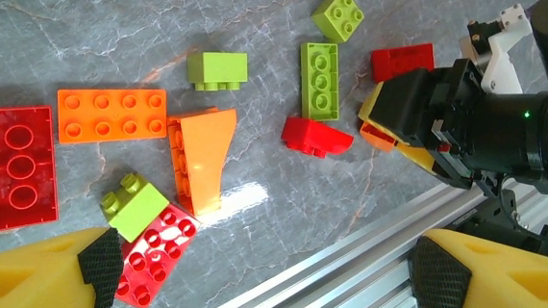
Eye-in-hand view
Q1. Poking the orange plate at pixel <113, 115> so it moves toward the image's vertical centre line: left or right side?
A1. Left.

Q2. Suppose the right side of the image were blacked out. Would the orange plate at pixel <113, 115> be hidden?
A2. No.

